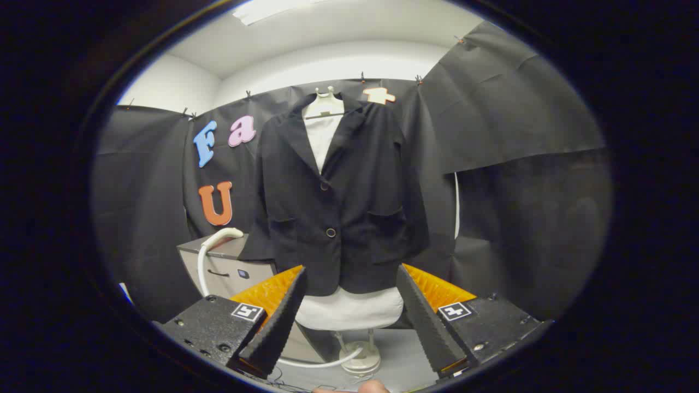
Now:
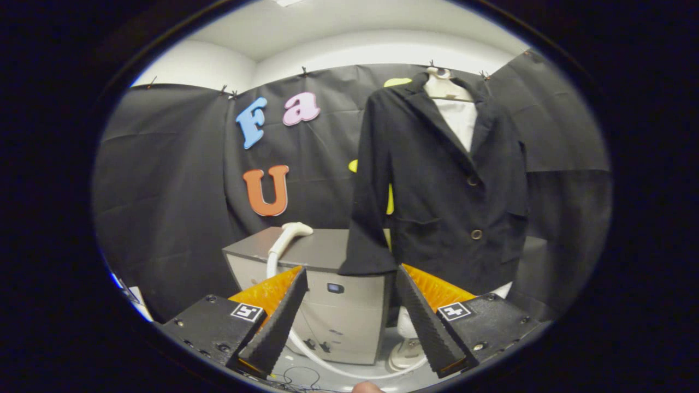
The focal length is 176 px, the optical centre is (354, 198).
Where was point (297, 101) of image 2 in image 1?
[239, 124]
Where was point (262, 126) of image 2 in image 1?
[212, 147]
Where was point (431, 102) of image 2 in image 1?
[299, 124]
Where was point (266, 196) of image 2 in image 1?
[216, 208]
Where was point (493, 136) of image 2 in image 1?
[355, 142]
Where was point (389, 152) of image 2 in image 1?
[266, 170]
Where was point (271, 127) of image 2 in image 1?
[219, 148]
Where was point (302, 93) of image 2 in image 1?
[244, 116]
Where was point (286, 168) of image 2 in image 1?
[230, 184]
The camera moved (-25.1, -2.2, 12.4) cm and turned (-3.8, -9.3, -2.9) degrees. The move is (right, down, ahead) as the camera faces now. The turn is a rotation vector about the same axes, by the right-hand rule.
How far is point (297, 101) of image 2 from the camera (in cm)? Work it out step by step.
In image 1: (239, 124)
Lens distortion: too large to triangulate
Estimated depth ≈ 80.4 cm
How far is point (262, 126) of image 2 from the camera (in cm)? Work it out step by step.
In image 1: (212, 147)
Lens distortion: too large to triangulate
Estimated depth ≈ 82.3 cm
